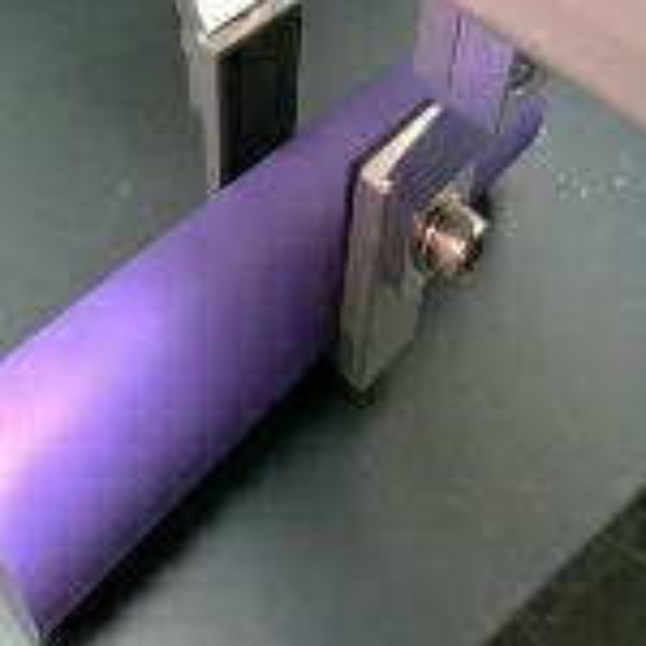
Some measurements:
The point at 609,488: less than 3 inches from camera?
no

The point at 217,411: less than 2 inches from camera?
no

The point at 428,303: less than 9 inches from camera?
yes

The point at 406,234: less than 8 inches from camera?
yes

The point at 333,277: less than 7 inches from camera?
yes

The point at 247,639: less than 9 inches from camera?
yes

